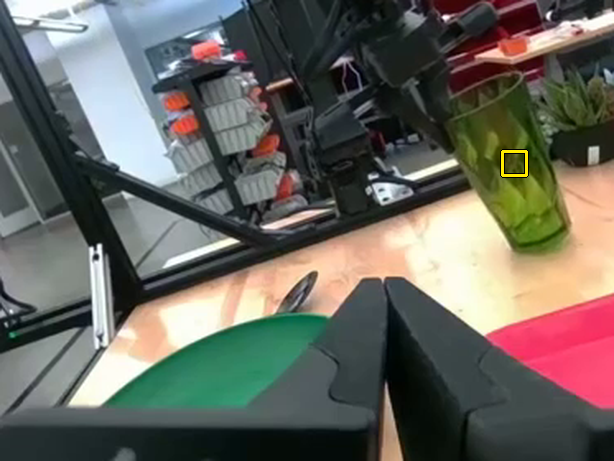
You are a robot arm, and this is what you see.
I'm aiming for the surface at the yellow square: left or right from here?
right
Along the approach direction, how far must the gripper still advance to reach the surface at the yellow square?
about 37.6 centimeters
